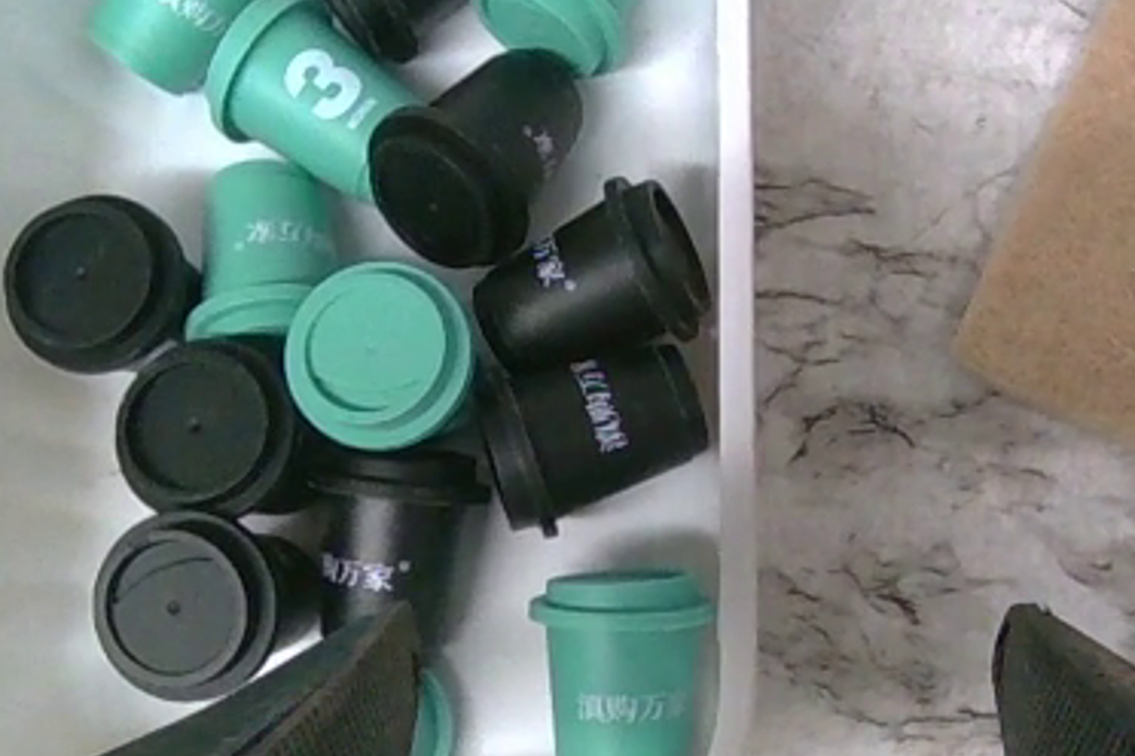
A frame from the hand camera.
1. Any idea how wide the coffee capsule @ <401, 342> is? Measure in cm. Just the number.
3.6
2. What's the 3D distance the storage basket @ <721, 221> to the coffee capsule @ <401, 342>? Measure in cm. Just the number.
7.0
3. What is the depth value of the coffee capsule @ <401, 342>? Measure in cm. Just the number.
23.0
